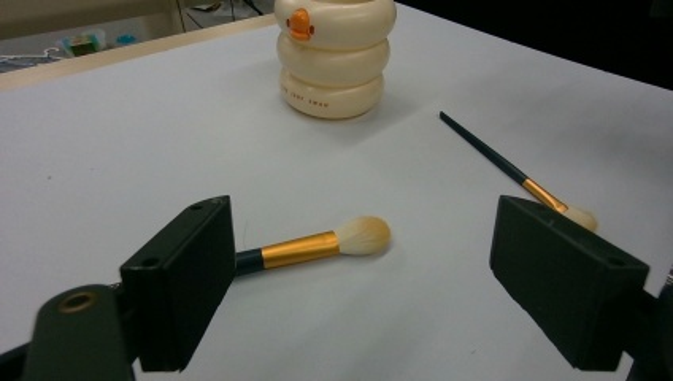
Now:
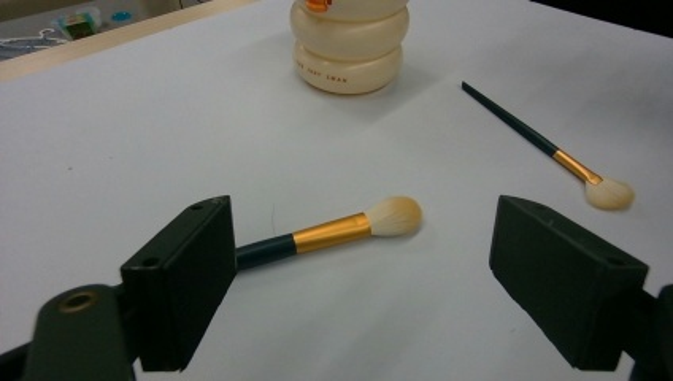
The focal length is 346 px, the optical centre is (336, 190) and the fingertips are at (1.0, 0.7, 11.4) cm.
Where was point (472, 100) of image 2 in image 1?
[449, 129]
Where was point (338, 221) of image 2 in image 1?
[307, 238]
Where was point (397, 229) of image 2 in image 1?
[365, 248]
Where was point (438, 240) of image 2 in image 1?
[408, 260]
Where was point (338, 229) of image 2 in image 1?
[307, 246]
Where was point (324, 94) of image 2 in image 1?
[307, 118]
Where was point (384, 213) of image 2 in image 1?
[353, 232]
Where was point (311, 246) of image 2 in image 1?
[279, 262]
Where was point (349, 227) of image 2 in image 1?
[318, 245]
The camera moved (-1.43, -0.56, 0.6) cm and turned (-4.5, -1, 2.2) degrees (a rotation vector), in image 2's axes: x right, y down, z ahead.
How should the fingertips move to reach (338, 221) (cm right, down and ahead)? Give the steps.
Same point in image 1: (307, 238)
Lens distortion: small
Without the rotation = (307, 238) rotated by (4.5, 1, -2.2) degrees = (315, 211)
Parallax in x = 315 - 338 = -23 px
Pixels from centre = 315 - 336 = -21 px
Depth = (focal length * move right - pixels from centre * move ahead) / parallax = (346 * (-1.43) - (-21) * 0.6) / (-23) = (-494.78 - (-12.6)) / (-23) = -482.18 / (-23) = 21.0 cm
Right of the camera = (x - centre x) * depth / focal length = (338 - 336) * 21.0 / 346 = 0.1 cm
Down from the camera = (y - centre y) * depth / focal length = (221 - 190) * 21.0 / 346 = 1.9 cm
Offset = (right, down, depth) - fingertips = (0.1, 1.9, 21.0) - (1.0, 0.7, 11.4) = (-0.9, 1.2, 9.6) cm
Between the fingers? no
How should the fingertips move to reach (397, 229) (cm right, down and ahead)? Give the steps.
Same point in image 1: (365, 248)
Lens distortion: small
Without the rotation = (365, 248) rotated by (4.5, 1, -2.2) degrees = (372, 219)
Parallax in x = 372 - 397 = -25 px
Pixels from centre = 372 - 336 = 36 px
Depth = (focal length * move right - pixels from centre * move ahead) / parallax = (346 * (-1.43) - 36 * 0.6) / (-25) = (-494.78 - 21.6) / (-25) = -516.38 / (-25) = 20.7 cm
Right of the camera = (x - centre x) * depth / focal length = (397 - 336) * 20.7 / 346 = 3.6 cm
Down from the camera = (y - centre y) * depth / focal length = (229 - 190) * 20.7 / 346 = 2.3 cm
Offset = (right, down, depth) - fingertips = (3.6, 2.3, 20.7) - (1.0, 0.7, 11.4) = (2.6, 1.6, 9.3) cm
Between the fingers? no
